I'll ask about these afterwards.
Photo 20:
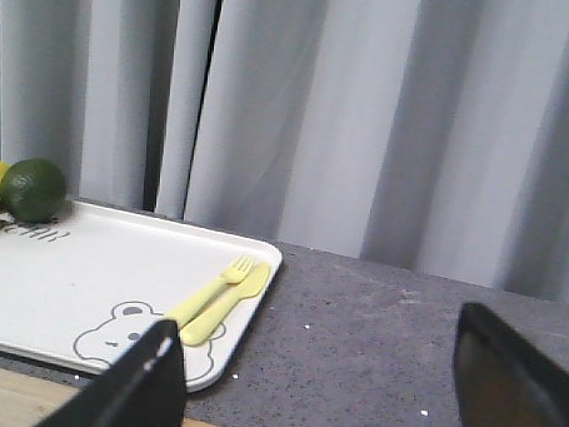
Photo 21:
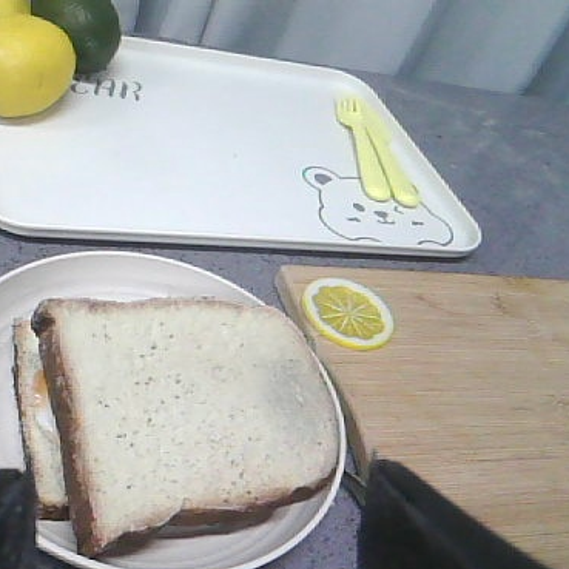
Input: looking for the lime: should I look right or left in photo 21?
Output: left
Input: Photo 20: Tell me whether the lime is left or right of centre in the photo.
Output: left
